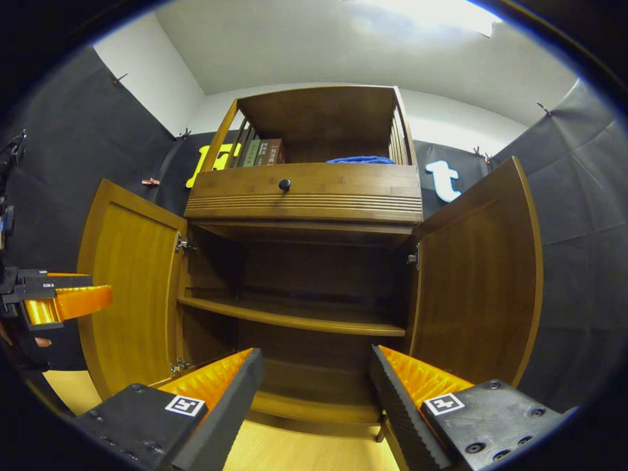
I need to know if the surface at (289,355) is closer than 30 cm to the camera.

No

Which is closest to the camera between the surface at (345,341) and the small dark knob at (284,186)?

small dark knob at (284,186)

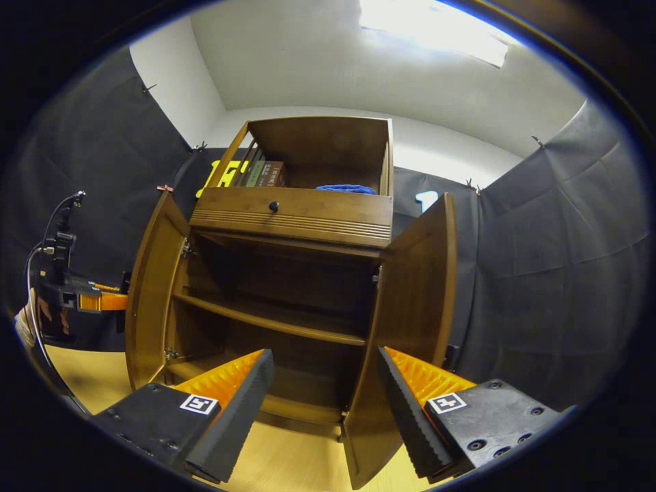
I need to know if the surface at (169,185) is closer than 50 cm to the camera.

No

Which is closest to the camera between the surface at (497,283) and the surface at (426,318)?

surface at (426,318)

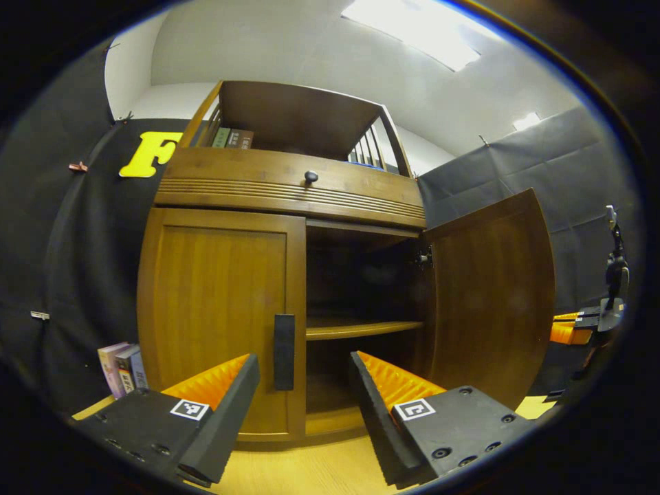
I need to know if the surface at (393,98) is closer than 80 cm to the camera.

No

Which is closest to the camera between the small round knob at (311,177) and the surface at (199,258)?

surface at (199,258)

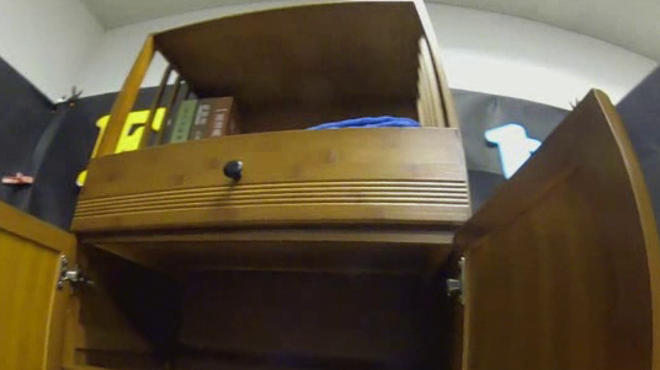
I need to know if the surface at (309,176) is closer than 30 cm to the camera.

No

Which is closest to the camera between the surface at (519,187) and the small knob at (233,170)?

surface at (519,187)

